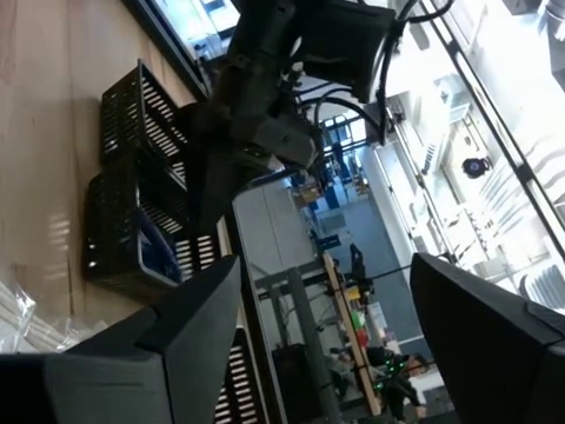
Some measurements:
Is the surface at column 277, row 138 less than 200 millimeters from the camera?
No.
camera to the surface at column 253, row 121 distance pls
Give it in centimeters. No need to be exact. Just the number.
26
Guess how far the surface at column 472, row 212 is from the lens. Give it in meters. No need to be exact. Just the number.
3.83
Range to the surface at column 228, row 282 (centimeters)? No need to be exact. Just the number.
9
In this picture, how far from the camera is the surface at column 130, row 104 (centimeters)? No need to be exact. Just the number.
35
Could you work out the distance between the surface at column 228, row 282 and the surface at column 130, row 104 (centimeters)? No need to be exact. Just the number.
31
